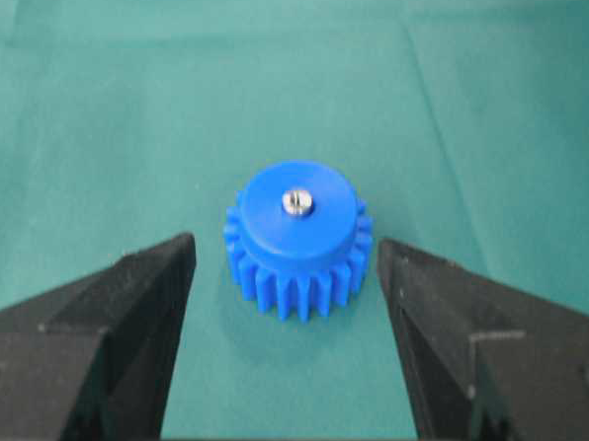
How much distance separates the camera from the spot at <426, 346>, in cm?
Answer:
13.2 cm
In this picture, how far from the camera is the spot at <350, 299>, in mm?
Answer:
288 mm
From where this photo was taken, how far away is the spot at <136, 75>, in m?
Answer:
0.368 m
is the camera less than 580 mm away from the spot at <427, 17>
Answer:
Yes
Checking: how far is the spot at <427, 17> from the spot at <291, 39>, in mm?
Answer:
86 mm
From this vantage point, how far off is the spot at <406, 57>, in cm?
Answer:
37.5 cm
